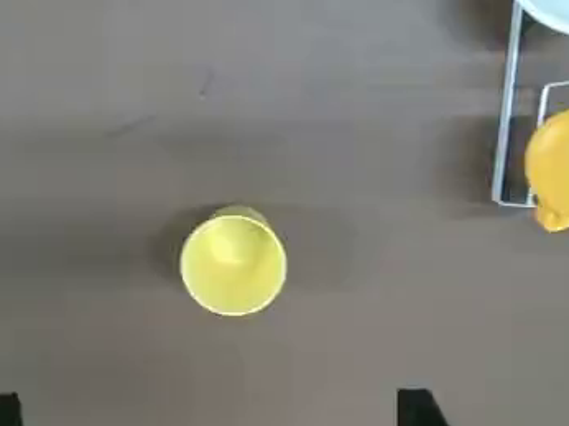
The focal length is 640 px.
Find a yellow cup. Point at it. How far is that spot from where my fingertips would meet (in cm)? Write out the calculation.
Where the fingertips would meet: pixel (215, 393), depth ~ 15.6 cm
Yellow cup: pixel (234, 260), depth ~ 48.1 cm
Forward = object depth - fingertip depth = 48.1 - 15.6 = 32.5 cm
Right of the fingertips ~ -0.4 cm
Down from the fingertips ~ 1.3 cm
Distance = sqrt(forward**2 + right**2 + down**2) = sqrt(32.5**2 + (-0.4)**2 + 1.3**2) = 32.5 cm
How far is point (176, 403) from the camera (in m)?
0.574
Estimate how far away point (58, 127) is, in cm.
53.1
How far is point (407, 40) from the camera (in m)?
0.513
